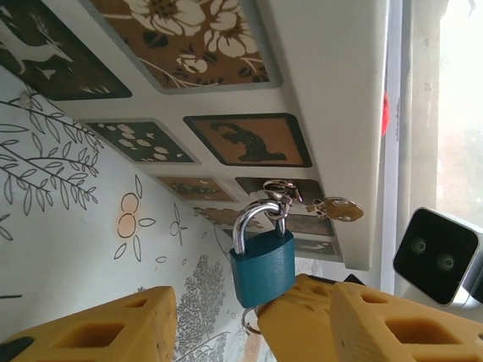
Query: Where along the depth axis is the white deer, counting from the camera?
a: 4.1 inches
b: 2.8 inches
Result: b
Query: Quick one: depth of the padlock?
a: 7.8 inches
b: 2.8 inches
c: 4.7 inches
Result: c
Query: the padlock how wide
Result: 1.0 inches
